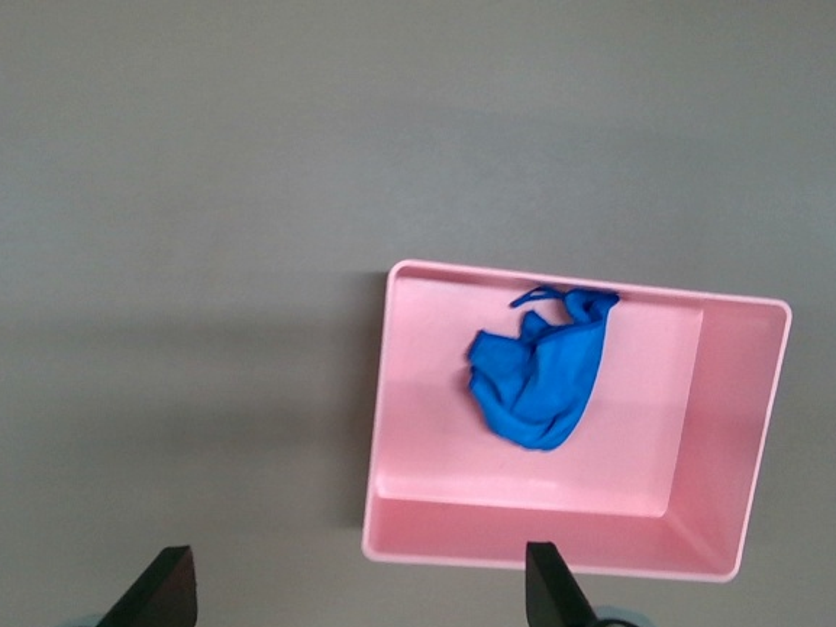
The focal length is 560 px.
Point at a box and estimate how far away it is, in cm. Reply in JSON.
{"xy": [644, 495], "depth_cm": 56.6}
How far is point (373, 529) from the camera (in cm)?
49.1
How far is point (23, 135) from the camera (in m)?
0.48
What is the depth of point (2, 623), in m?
0.55
